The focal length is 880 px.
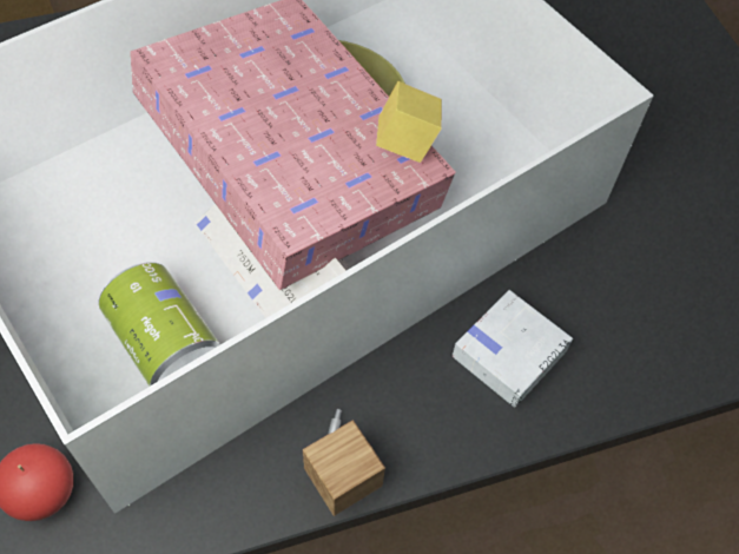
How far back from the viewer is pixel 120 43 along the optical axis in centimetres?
92.0

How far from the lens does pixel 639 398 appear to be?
2.802 ft

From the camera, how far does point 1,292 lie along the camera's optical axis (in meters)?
0.888

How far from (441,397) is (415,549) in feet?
3.107

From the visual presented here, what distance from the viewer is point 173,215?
3.100 ft

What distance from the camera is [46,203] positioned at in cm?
94.7

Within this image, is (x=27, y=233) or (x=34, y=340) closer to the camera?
(x=34, y=340)

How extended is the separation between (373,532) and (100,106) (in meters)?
1.057

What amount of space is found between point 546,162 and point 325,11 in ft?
1.374

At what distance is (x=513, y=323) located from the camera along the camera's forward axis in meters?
0.860

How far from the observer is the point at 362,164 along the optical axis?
2.741ft

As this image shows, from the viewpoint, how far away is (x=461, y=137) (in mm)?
1015

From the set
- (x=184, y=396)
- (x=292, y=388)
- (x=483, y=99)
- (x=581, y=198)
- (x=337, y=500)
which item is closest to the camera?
(x=184, y=396)

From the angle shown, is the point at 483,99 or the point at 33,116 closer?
the point at 33,116

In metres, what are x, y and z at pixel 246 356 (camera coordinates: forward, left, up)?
(0.711, 0.099, -0.064)

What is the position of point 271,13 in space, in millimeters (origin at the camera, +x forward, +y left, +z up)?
(923, 102, 275)

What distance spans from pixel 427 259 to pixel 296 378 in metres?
0.161
